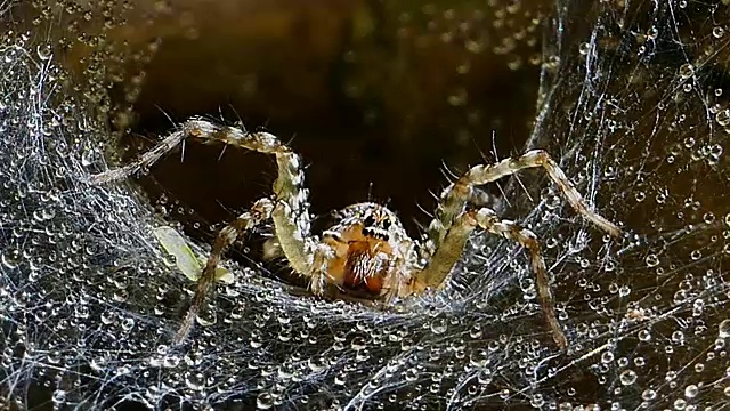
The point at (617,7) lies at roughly 7.6cm from the camera.
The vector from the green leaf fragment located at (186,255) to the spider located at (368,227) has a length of 1.0cm.
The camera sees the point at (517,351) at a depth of 6.7cm.
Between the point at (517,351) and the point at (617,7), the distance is 2.1cm.
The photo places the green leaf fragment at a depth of 7.1cm.
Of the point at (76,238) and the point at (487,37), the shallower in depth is the point at (76,238).
